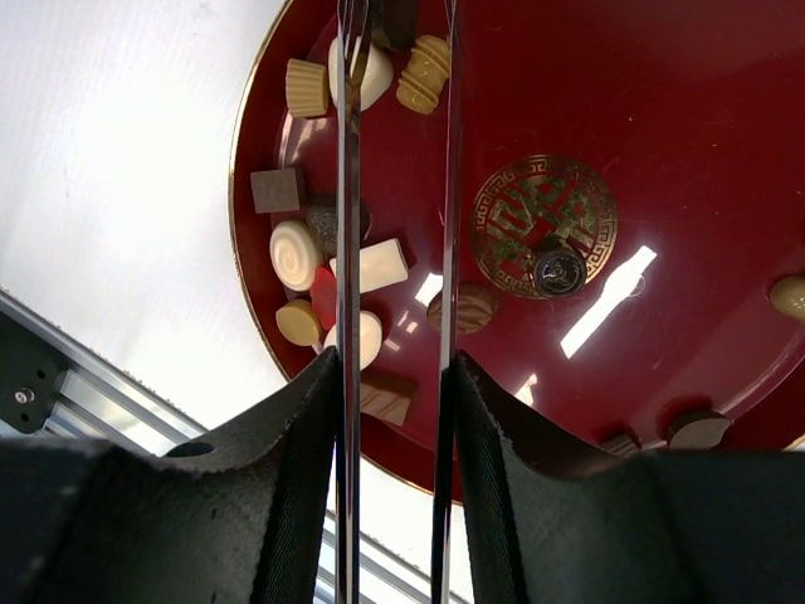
Prompt: If the image were flipped top to bottom before planning, on which side, right or left, would the gold emblem appear?
[A] right [B] left
Response: A

Prompt: Is the statement 'the gold emblem is to the right of the gripper, as the camera sees it' true or false?
[A] true [B] false
Response: A

